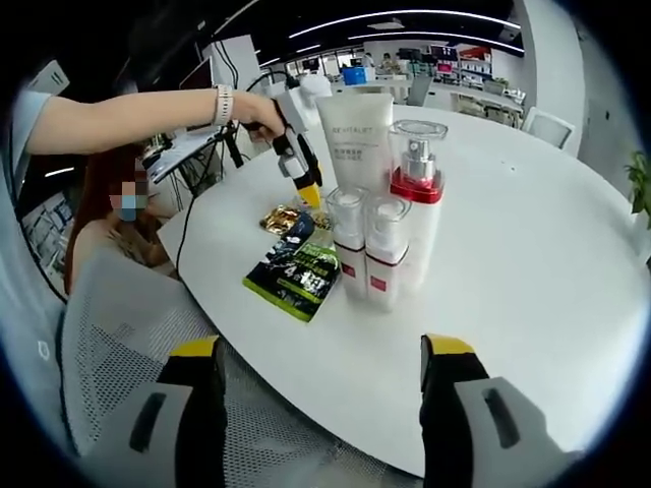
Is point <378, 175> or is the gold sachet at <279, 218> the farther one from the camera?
the gold sachet at <279, 218>
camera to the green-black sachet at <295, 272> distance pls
approx. 25.9 cm
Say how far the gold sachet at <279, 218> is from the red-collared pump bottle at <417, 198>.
approx. 26.1 cm
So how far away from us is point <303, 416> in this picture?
approx. 15.2 cm
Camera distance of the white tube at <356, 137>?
approx. 13.9 cm
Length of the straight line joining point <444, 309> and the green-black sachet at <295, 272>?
approx. 17.5 cm
